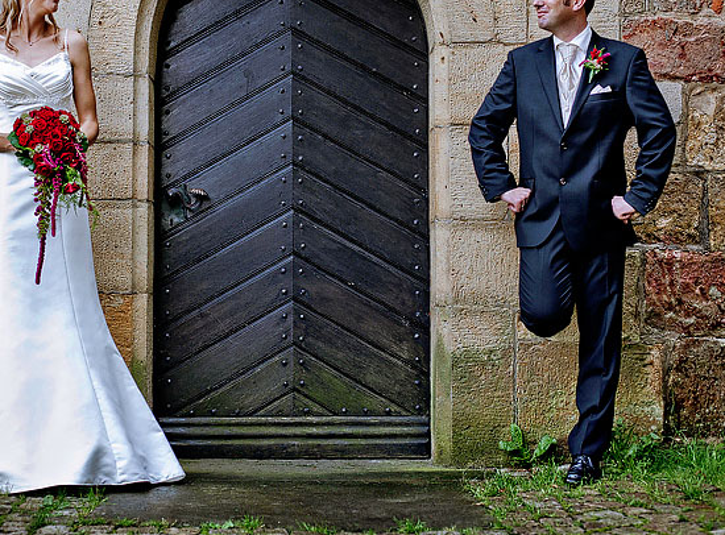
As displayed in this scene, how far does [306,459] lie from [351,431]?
247mm

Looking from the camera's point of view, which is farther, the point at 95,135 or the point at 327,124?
the point at 327,124

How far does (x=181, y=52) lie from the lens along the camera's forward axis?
497 centimetres

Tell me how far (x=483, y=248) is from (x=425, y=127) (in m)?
0.69

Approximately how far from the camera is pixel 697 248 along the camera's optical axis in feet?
16.1

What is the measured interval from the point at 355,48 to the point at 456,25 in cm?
52

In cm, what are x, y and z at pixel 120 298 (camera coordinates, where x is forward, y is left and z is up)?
(472, 110, -14)

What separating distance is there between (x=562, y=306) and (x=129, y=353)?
6.37 ft

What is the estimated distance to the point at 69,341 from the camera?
4.13 metres

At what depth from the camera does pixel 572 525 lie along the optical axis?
12.3ft

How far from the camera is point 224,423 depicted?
195 inches

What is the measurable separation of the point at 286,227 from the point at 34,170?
4.54 ft

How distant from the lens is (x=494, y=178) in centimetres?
427

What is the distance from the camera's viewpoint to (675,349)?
4900 mm

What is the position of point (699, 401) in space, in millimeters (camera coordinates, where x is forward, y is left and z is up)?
(4906, -1530, -608)

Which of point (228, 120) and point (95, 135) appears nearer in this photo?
point (95, 135)

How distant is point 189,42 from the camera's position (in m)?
4.98

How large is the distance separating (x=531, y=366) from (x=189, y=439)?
1.63 m

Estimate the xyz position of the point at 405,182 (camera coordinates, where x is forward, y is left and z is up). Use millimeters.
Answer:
(5056, -205, 410)

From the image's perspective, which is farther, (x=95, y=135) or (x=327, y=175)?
(x=327, y=175)

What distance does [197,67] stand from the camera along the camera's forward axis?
16.3 feet
